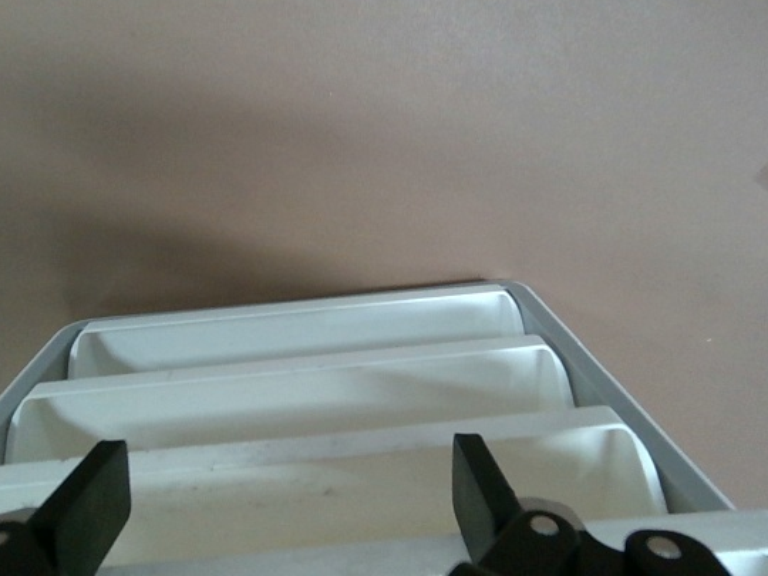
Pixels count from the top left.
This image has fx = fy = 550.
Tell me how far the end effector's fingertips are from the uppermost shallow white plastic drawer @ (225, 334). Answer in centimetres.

Something like 17.1 centimetres.

